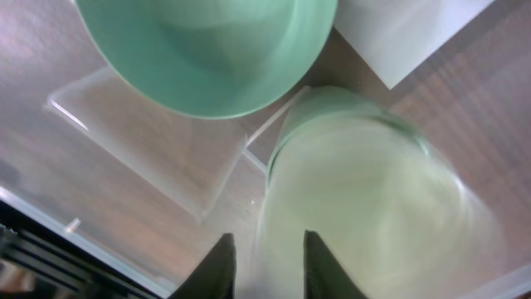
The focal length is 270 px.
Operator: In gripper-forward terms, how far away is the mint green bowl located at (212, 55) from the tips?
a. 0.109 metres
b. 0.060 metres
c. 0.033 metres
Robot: a.
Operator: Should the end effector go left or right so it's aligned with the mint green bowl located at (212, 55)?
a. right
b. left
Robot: b.
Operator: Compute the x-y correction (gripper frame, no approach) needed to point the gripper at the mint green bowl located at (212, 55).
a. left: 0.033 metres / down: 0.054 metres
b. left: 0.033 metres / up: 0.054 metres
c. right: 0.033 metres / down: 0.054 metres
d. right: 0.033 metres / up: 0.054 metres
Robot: b.
